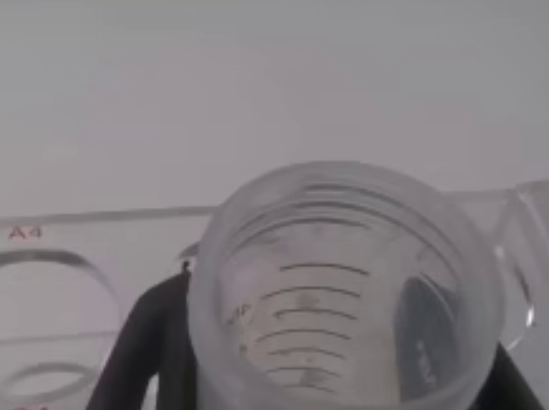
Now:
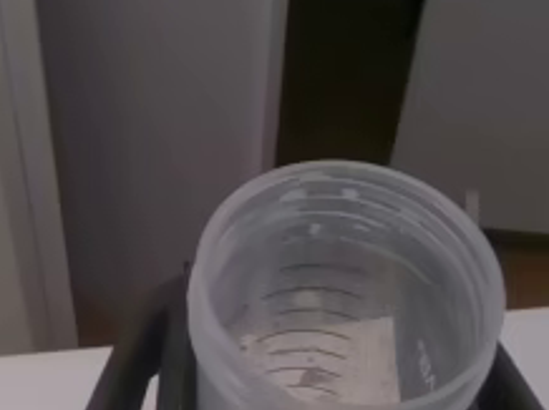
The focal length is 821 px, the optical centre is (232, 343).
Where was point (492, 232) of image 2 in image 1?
hidden
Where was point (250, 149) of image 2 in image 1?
out of view
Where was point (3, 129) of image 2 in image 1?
out of view
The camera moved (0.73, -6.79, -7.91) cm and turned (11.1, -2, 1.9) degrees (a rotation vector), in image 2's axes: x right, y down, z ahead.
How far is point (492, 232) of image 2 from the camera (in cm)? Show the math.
Match in image 1: hidden, so can't triangulate
Depth by eye ~ 156.6 cm
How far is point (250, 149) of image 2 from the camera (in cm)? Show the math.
Match in image 1: out of view, so can't triangulate
Depth by eye ~ 97.4 cm
